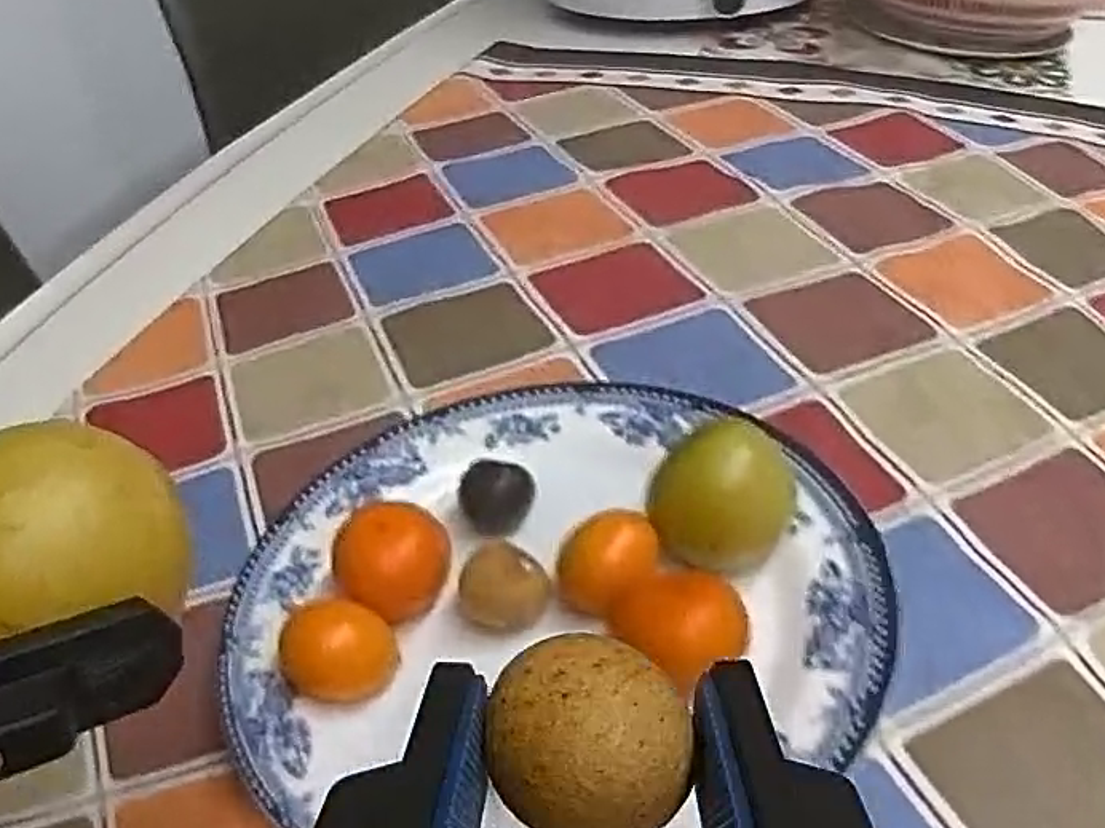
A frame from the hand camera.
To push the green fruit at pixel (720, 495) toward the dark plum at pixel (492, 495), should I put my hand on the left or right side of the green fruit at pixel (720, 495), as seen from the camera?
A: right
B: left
A
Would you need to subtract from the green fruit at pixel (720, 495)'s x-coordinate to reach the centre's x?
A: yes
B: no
A
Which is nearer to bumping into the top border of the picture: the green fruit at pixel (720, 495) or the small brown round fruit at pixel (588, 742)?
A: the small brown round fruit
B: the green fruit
B
